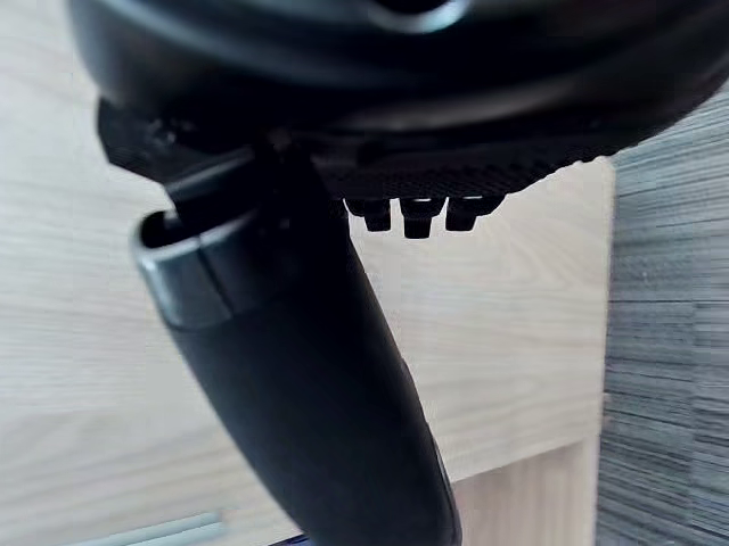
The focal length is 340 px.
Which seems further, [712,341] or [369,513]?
[712,341]

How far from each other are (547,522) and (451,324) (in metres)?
0.446

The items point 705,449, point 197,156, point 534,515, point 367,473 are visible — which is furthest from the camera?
point 534,515

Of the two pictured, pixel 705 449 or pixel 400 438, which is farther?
pixel 705 449

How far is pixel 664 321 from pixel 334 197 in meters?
0.645

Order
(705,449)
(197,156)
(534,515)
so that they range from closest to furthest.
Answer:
(197,156) → (705,449) → (534,515)

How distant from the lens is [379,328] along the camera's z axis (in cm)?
7.2

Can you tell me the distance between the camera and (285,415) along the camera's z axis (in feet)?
0.224

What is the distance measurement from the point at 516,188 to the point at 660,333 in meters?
0.607

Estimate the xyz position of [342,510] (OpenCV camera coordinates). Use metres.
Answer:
(-0.007, 0.055, 0.079)

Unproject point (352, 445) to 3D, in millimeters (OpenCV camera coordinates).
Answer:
(-4, 35, 71)

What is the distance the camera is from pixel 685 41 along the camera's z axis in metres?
0.042

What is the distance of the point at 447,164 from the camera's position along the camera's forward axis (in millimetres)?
67

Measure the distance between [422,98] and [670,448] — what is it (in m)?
0.683

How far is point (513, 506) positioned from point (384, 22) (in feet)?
2.500

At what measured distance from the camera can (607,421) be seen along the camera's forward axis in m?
0.564

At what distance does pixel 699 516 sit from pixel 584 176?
0.521 meters

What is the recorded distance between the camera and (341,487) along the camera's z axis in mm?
76

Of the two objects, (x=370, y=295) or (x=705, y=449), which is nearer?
(x=370, y=295)

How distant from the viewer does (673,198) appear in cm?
53.2

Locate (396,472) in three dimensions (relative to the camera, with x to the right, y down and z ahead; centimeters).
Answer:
(0.5, 4.3, 7.5)

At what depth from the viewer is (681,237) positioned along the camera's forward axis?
20.46 inches

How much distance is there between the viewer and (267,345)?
0.199 feet
